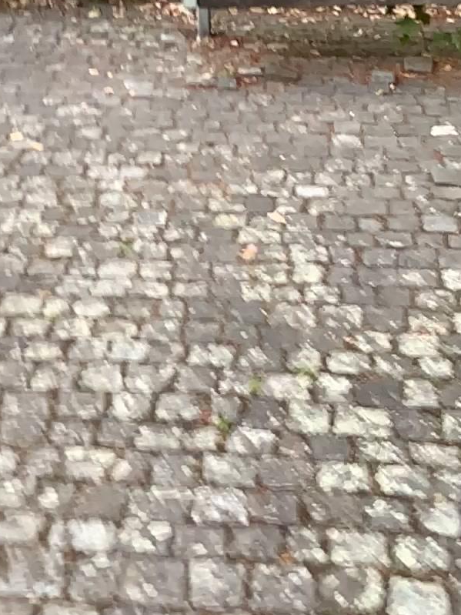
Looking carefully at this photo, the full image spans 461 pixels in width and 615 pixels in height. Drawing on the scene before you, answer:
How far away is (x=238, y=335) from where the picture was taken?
2.87 metres

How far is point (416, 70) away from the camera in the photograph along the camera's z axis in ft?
15.0

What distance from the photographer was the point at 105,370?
8.99 ft

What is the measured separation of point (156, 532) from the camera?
2.27 metres

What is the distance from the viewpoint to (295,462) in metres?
2.45

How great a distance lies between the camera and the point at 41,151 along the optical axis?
12.6ft

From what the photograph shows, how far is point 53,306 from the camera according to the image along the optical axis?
9.80 ft

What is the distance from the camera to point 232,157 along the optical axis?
382 cm
